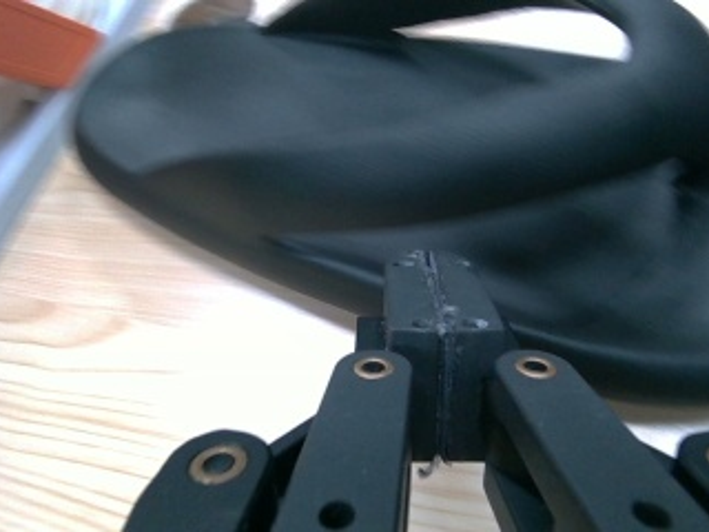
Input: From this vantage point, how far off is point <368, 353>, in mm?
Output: 75 mm
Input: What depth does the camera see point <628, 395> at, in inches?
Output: 4.2 in
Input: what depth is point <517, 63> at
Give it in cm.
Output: 18.4 cm
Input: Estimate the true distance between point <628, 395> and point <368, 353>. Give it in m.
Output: 0.070 m
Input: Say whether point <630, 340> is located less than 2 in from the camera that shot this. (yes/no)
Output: No
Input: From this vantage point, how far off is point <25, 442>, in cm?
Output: 16.2 cm
